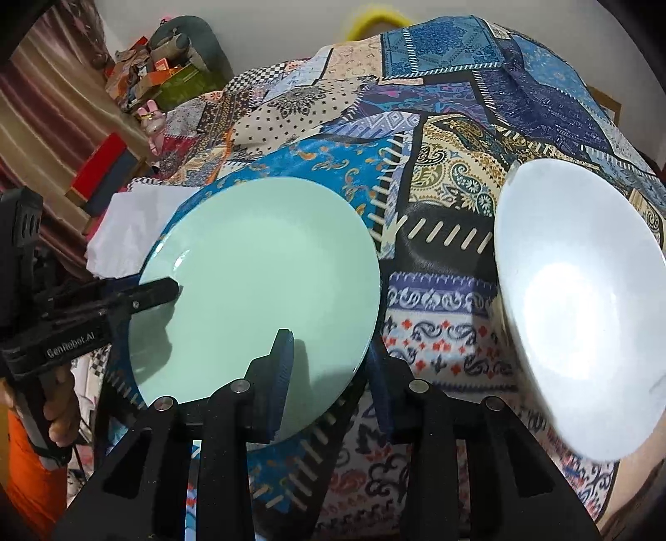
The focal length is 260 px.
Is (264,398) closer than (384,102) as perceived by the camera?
Yes

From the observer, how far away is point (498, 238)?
0.241 feet

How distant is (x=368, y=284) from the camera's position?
12.3 cm

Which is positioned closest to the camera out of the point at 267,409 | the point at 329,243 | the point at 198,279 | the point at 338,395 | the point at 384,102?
the point at 267,409

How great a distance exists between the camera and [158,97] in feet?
2.84

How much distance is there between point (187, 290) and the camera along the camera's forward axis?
168 mm

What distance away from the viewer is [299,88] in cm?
38.4

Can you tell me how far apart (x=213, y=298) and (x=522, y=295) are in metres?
0.18

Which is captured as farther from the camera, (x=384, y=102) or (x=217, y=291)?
(x=384, y=102)

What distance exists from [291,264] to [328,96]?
1.121 ft

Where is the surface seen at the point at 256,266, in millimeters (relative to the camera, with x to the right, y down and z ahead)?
(-44, -6, 159)

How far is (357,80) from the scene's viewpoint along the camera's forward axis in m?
0.39

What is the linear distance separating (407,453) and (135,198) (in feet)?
2.41

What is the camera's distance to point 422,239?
126 mm

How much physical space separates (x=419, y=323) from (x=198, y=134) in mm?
852

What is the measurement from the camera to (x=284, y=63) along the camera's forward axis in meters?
0.60

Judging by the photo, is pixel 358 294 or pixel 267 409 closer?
pixel 267 409

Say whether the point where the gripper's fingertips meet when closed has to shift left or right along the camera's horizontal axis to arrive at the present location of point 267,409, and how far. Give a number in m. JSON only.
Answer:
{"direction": "left", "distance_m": 0.019}

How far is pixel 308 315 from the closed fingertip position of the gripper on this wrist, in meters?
0.02

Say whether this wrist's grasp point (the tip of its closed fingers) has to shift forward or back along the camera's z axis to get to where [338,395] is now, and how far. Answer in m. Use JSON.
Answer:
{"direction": "back", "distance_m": 0.025}

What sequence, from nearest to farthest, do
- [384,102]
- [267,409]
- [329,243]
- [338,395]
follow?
1. [267,409]
2. [338,395]
3. [329,243]
4. [384,102]

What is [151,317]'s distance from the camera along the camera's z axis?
154 millimetres

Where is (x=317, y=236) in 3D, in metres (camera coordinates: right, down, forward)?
(-0.005, -0.023, 0.147)

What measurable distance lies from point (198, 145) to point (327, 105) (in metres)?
0.50

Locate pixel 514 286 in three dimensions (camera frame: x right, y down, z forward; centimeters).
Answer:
(6.2, 0.3, 6.7)

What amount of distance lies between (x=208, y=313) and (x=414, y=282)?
0.416ft

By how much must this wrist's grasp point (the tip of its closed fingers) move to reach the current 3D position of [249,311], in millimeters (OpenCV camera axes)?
(-47, -16, 19)
